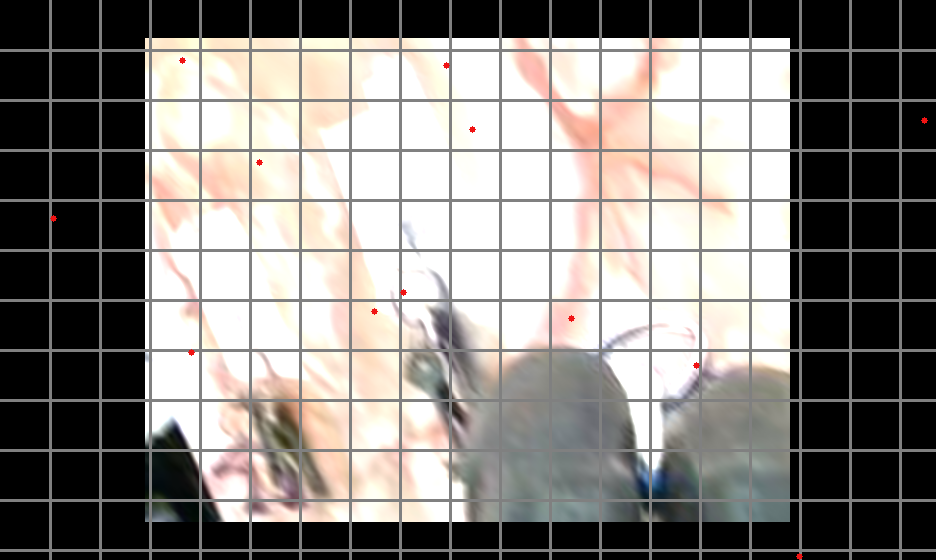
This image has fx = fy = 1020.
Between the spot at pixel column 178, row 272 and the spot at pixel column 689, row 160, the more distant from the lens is the spot at pixel column 178, row 272.
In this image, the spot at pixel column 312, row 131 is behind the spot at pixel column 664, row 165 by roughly 17.3 centimeters.
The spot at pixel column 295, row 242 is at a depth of 55.8 centimeters.
